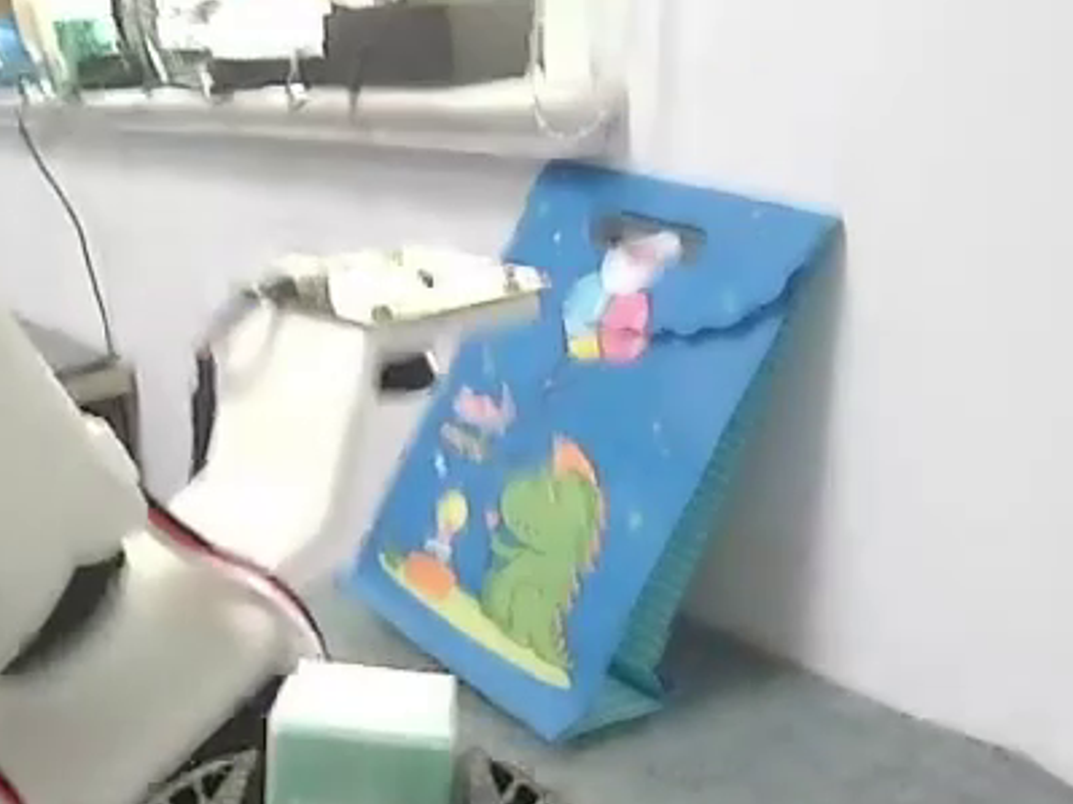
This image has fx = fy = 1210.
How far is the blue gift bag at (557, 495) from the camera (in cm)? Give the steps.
Physical span: about 27.0 cm
Edge pixels: (484, 694), (673, 182)
Span in the image = sqrt((673 - 484)^2 + (694 - 182)^2) = 546 px
Distance = focal length * physical span / span in the image = 1210 * 27.0 / 546 = 59.8 cm
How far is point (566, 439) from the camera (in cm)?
60.6
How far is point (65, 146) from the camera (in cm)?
119.8
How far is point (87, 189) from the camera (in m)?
1.187
